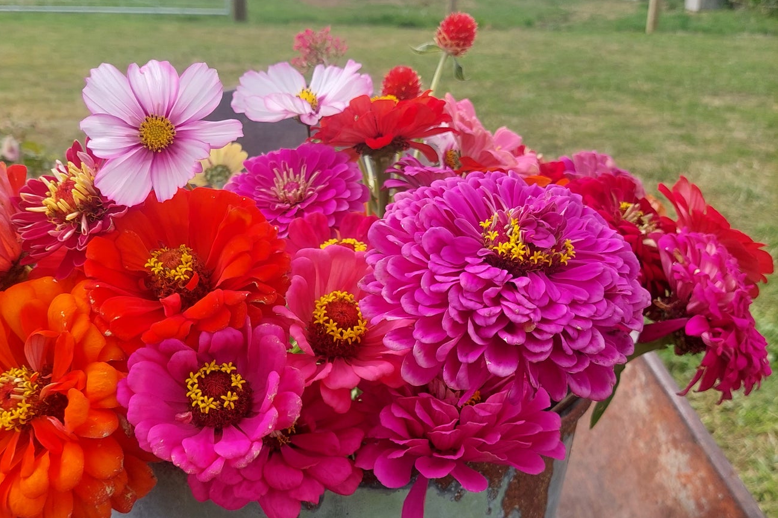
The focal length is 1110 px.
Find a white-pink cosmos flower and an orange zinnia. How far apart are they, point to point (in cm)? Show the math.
White-pink cosmos flower: pixel (152, 127), depth: about 44.8 cm
Orange zinnia: pixel (33, 415), depth: about 44.2 cm
Gap across the image: about 12.5 cm
Depth gap = 44.8 - 44.2 = 0.6 cm
Straight-line distance = sqrt(gap across the image^2 + depth gap^2) = sqrt(12.5^2 + 0.6^2) = 12.5 cm
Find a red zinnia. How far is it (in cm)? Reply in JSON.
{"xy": [186, 267], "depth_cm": 45.1}
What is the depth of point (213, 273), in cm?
45.9
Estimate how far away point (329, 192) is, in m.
0.536
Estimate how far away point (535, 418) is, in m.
0.440
